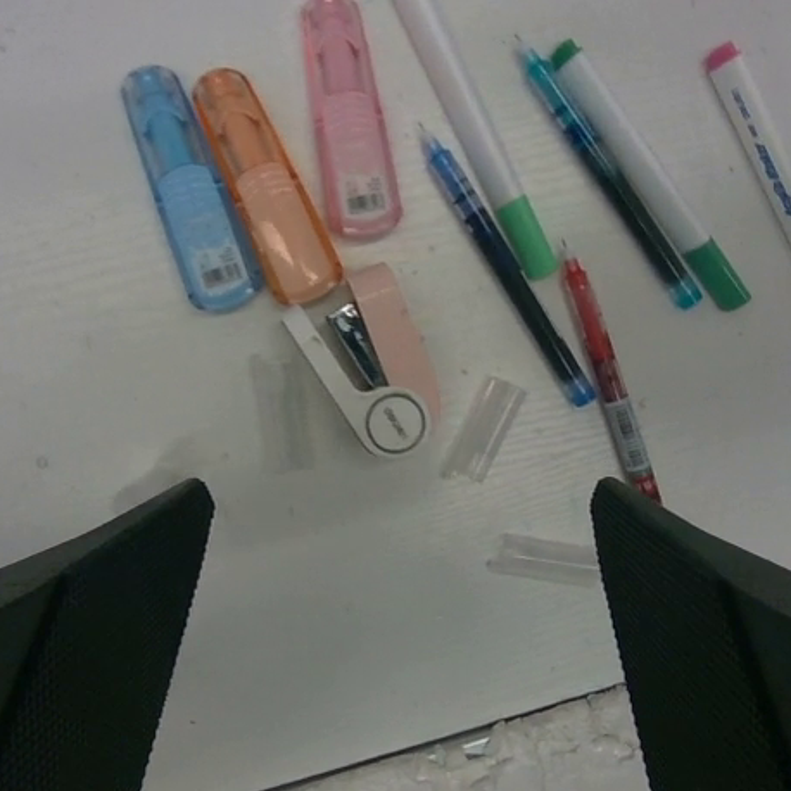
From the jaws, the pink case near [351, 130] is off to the left as seen in the photo.
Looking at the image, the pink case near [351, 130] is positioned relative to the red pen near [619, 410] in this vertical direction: up.
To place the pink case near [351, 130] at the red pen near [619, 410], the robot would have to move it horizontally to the right in the image.
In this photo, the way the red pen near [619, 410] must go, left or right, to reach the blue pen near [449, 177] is left.
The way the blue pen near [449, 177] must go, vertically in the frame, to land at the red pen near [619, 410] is down.
